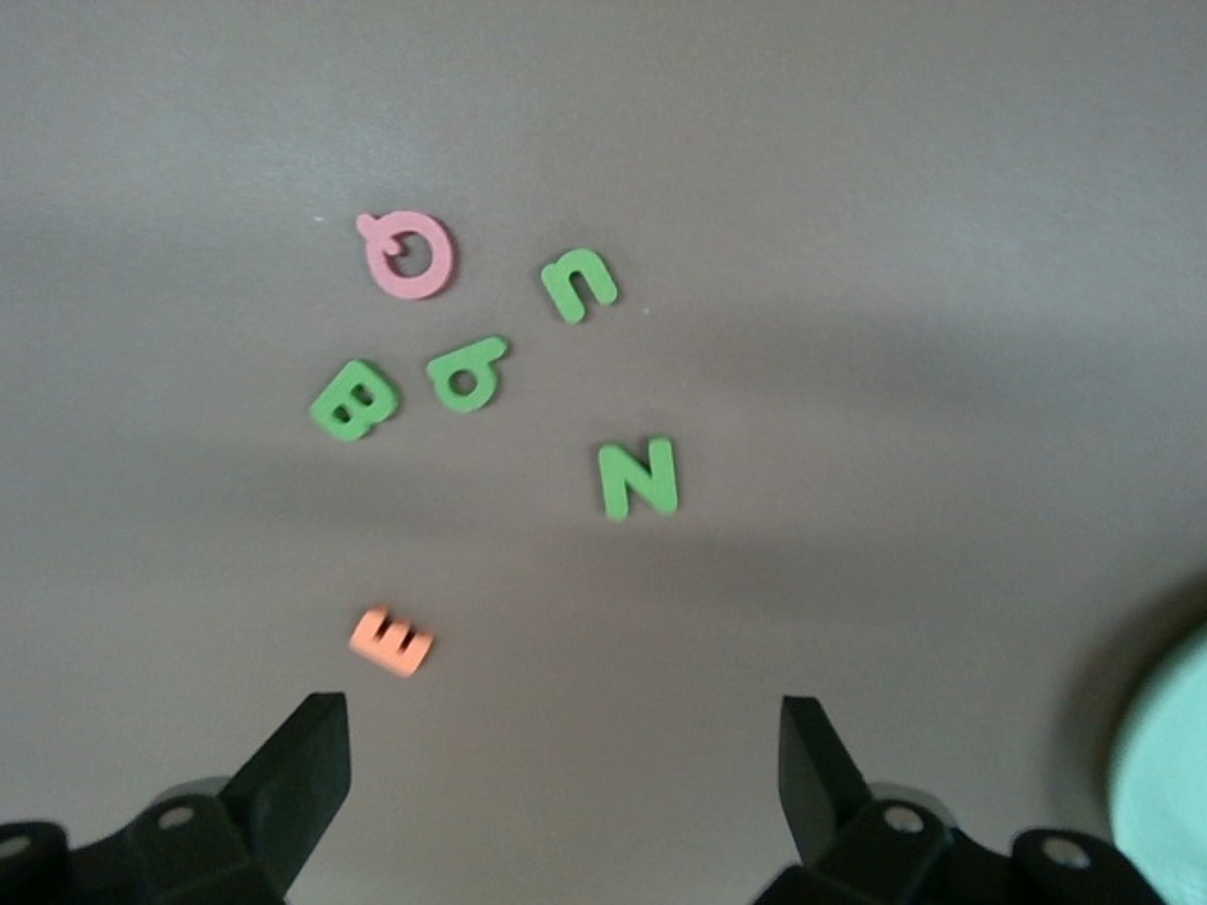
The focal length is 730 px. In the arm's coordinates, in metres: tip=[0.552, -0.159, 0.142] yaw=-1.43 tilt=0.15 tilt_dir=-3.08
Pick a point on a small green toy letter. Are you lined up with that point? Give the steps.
Small green toy letter: at (623, 476)
Spot straight below the gripper: (589, 522)
Gap right in the picture ~ 0.015 m
Gap up in the picture ~ 0.021 m
Picture right, in the arm's axes = (cos(yaw), sin(yaw)) = (cos(-1.43), sin(-1.43)) = (0.140, -0.990)
Picture up, in the arm's axes = (-sin(yaw), cos(yaw)) = (0.990, 0.140)
Move = gap right * picture right + gap up * picture up = 0.015 * (0.140, -0.990) + 0.021 * (0.990, 0.140) = (0.023, -0.012) m
Target = tip + move = (0.552, -0.159) + (0.023, -0.012) = (0.575, -0.171) m
Length of the move = sqrt(0.023**2 + (-0.012)**2) = 0.026 m
Lined up (within 0.02 m)? 0.026 >= 0.02, so no
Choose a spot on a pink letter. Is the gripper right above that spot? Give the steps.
Pink letter: at (383, 230)
Spot straight below the gripper: (589, 522)
Gap right in the picture ~ -0.074 m
Gap up in the picture ~ 0.121 m
Picture right, in the arm's axes = (cos(yaw), sin(yaw)) = (cos(-1.43), sin(-1.43)) = (0.140, -0.990)
Picture up, in the arm's axes = (-sin(yaw), cos(yaw)) = (0.990, 0.140)
Move = gap right * picture right + gap up * picture up = -0.074 * (0.140, -0.990) + 0.121 * (0.990, 0.140) = (0.109, 0.090) m
Target = tip + move = (0.552, -0.159) + (0.109, 0.090) = (0.661, -0.069) m
Length of the move = sqrt(0.109**2 + 0.090**2) = 0.141 m
Lined up (within 0.02 m)? 0.141 >= 0.02, so no
